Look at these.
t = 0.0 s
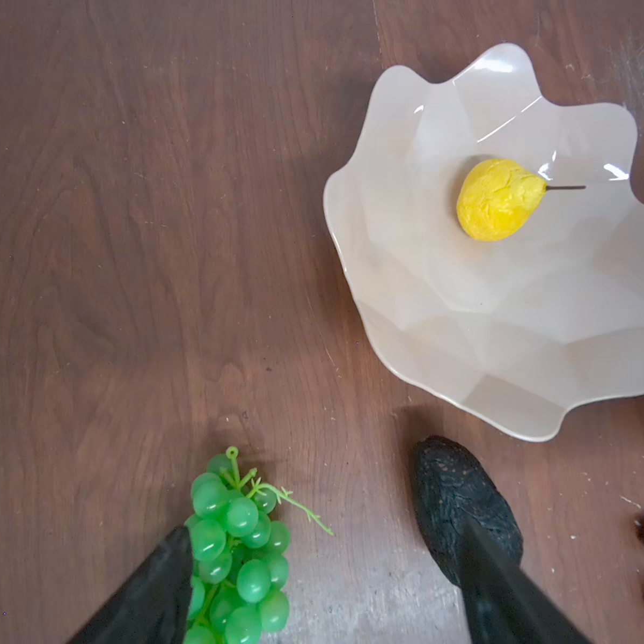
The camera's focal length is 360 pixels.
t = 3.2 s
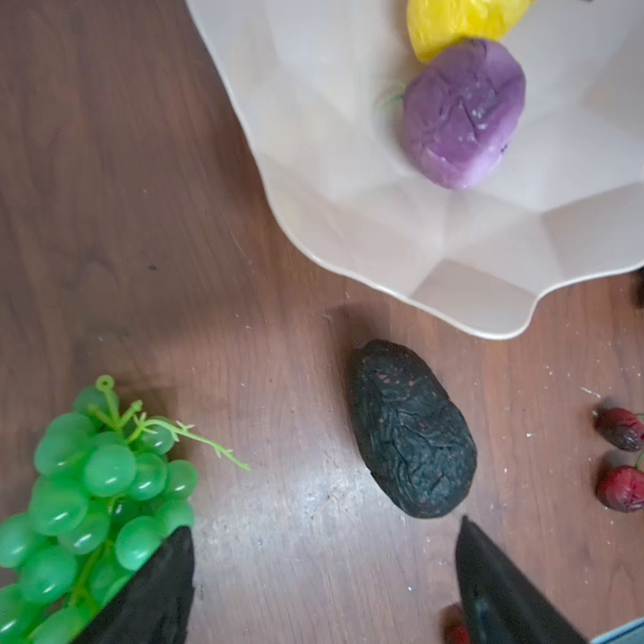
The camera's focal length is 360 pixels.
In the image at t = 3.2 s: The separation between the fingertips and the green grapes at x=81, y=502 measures 4.0 inches.
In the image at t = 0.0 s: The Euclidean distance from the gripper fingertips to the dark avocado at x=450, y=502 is 5.8 inches.
